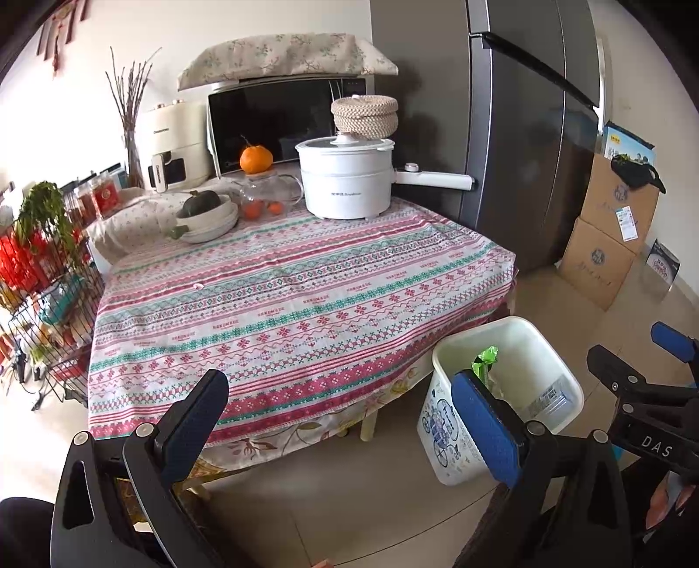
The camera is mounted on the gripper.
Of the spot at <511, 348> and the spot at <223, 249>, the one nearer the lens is the spot at <511, 348>.
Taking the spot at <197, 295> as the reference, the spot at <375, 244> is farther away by 105 mm.
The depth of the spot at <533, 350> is 402 mm.
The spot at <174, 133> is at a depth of 557 mm.
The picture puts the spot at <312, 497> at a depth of 421 mm.
